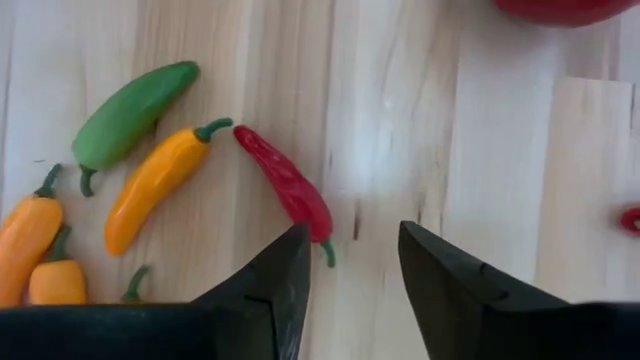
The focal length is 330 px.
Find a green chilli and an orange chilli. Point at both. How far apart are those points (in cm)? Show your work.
Green chilli: pixel (132, 110), depth ≈ 11.5 cm
Orange chilli: pixel (158, 184), depth ≈ 11.6 cm
Offset in the image plane ≈ 2.8 cm
Depth offset = 11.6 - 11.5 = 0.1 cm
Distance = √(offset in the image plane² + depth offset²) = √(2.8² + 0.1²) = 2.8 cm
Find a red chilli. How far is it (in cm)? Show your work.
Position in the image: (285, 185)
Opposite edges: (253, 130), (332, 246)
Size in the image = √((332 - 253)² + (246 - 130)²) = 140 px
Real size ≈ 5.6 cm
Distance from the camera = focal length × real size / size in the image = 330 × 5.6 / 140 = 13.2 cm
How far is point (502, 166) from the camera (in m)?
0.14
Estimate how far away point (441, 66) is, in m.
0.14
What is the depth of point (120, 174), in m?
0.13
